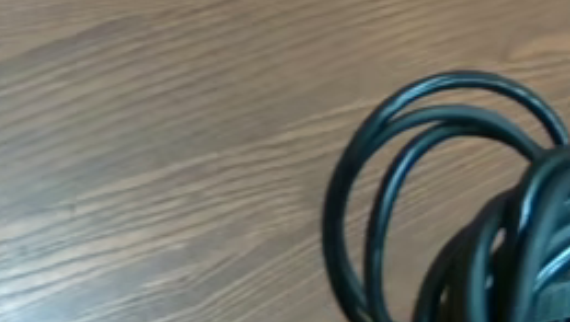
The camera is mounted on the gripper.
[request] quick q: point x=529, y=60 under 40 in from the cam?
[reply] Yes.
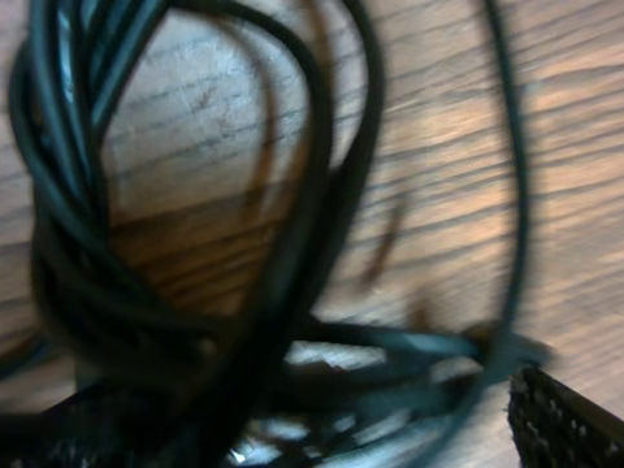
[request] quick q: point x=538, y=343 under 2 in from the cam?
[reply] No.
